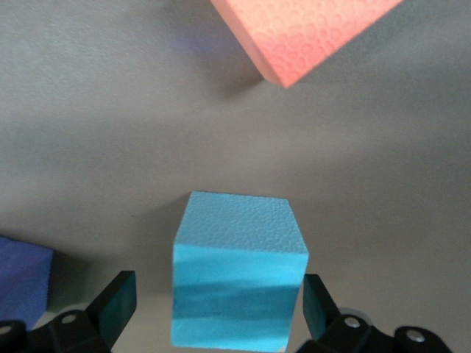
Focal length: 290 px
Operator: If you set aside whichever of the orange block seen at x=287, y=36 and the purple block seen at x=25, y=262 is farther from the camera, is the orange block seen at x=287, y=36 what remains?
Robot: yes
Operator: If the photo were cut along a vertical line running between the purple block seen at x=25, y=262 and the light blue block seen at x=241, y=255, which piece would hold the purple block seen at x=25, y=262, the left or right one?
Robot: left
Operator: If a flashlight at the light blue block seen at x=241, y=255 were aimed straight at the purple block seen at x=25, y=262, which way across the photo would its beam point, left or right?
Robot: left
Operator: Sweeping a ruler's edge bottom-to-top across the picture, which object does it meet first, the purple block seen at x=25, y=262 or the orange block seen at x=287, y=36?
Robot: the purple block
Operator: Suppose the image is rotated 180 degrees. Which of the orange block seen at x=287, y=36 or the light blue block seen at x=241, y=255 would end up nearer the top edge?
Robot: the light blue block
